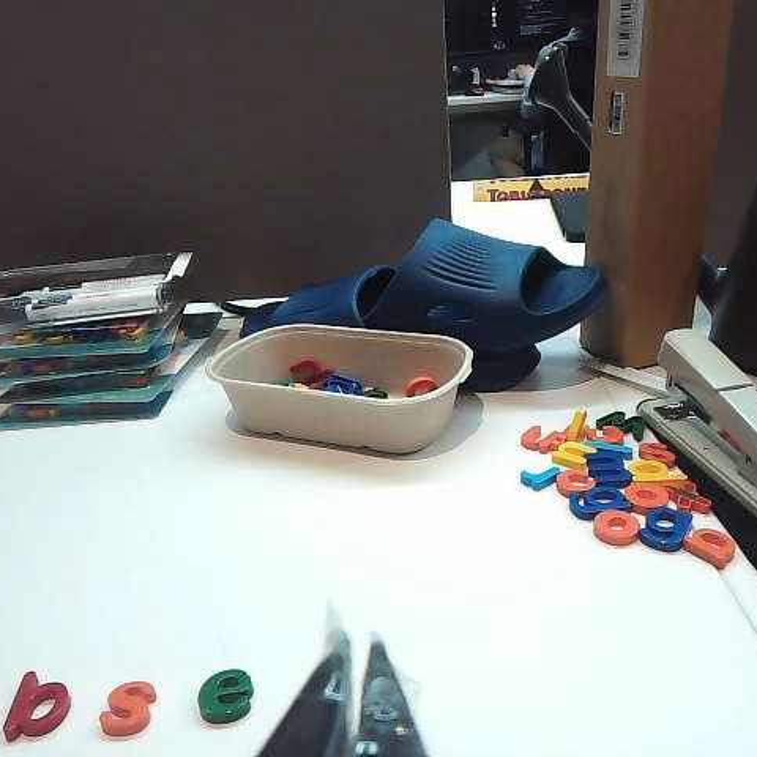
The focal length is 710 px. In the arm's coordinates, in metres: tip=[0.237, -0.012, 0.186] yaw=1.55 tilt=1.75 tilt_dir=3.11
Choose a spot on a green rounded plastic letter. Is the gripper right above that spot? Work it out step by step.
Green rounded plastic letter: pixel (224, 694)
Spot straight below the gripper: below the image
Gap right in the image: about -0.090 m
Gap up in the image: about 0.156 m
Image right, in the arm's axes = (cos(yaw), sin(yaw)) = (cos(1.55), sin(1.55)) = (0.021, 1.000)
Image up, in the arm's axes = (-sin(yaw), cos(yaw)) = (-1.000, 0.021)
Move = gap right * image right + gap up * image up = -0.090 * (0.021, 1.000) + 0.156 * (-1.000, 0.021) = (-0.158, -0.087) m
New position = tip + move = (0.237, -0.012) + (-0.158, -0.087) = (0.079, -0.099) m
Length of the move = sqrt((-0.158)^2 + (-0.087)^2) = 0.180 m
Lined up (within 0.02 m)? 0.180 >= 0.02, so no
